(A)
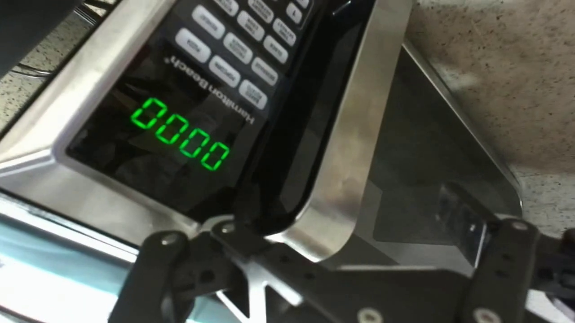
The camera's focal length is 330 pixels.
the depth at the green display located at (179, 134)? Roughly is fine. 15 centimetres.
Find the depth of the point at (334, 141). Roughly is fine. 16 centimetres.
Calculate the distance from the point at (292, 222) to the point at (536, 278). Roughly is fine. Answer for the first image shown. 9 centimetres.
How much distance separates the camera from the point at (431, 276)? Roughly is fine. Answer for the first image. 9 centimetres.
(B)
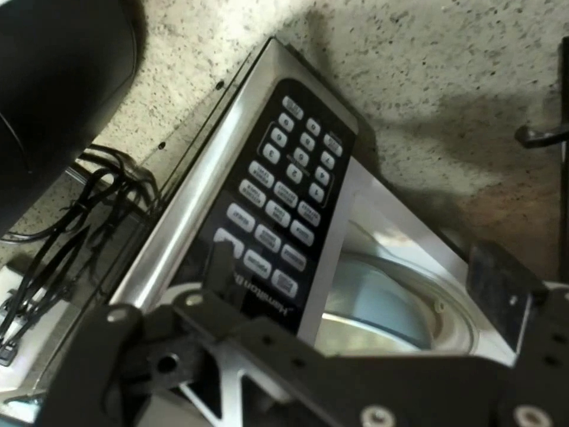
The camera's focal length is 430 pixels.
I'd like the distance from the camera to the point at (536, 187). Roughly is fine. 37 centimetres.
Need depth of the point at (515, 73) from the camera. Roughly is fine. 30 centimetres.
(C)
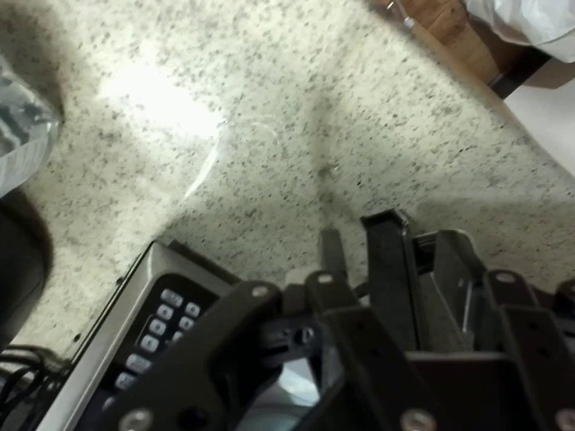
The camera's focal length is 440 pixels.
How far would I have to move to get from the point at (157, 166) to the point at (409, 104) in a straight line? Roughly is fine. 21 centimetres.
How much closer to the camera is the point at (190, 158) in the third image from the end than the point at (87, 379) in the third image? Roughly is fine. 13 centimetres.
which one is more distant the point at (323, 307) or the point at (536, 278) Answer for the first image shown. The point at (536, 278).
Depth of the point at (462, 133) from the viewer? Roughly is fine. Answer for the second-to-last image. 35 centimetres.
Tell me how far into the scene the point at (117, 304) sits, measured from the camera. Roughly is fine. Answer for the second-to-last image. 11 centimetres.
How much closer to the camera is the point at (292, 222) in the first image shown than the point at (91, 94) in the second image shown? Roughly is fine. 18 centimetres.
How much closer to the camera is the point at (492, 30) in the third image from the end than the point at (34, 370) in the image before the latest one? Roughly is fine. 12 centimetres.
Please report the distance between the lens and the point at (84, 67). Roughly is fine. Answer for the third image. 34 centimetres.
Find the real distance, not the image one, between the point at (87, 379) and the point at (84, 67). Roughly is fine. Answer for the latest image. 22 centimetres.
